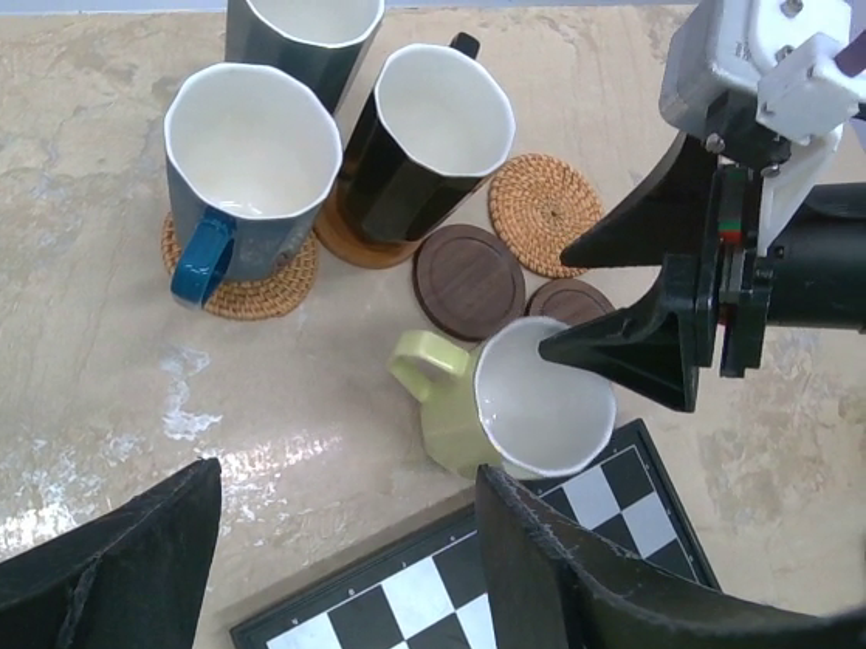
Sorting the image centre and the woven coaster at pixel 247,293 by x ascending, which comes first, the object or the centre? the object
Suppose a hand passes sideways just in front of the lens, blocking the blue cup at pixel 251,154 later than the black cup at pixel 440,126. From which side, left or right, did it enter? right
Moving the woven coaster at pixel 247,293 away from the photo's centre by pulling: which side is the puller on, right or left? left
Is the blue cup at pixel 251,154 the wrong answer to 'which is more to the right in this image, the blue cup at pixel 251,154 or the black cup at pixel 440,126?' yes
